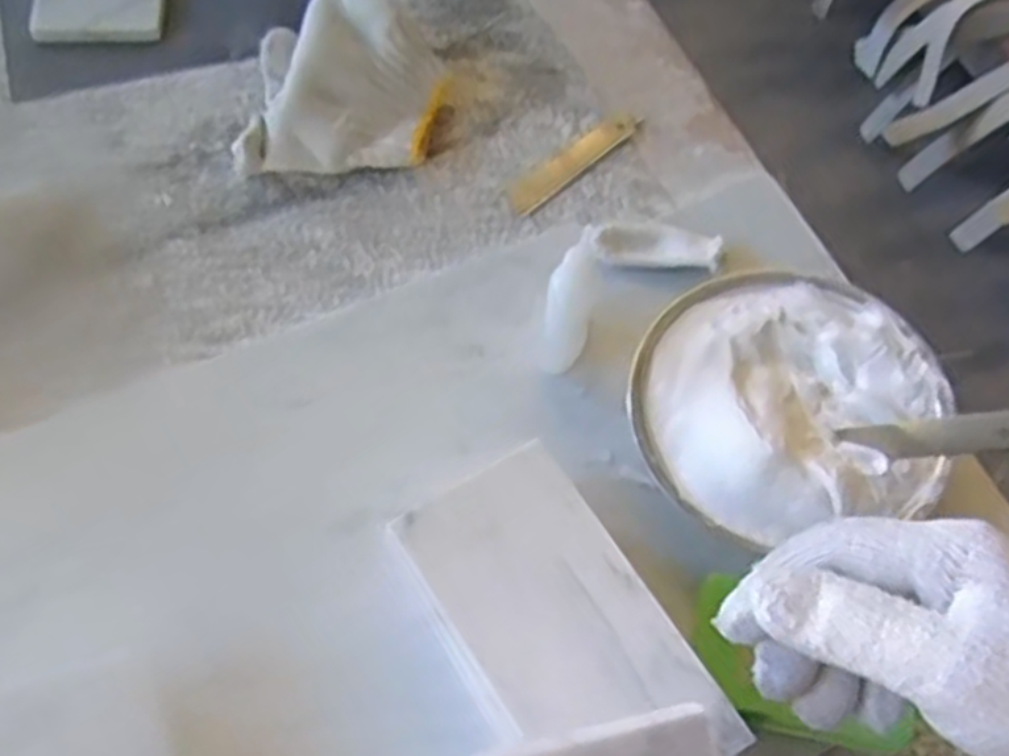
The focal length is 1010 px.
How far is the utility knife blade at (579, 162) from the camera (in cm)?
59.1
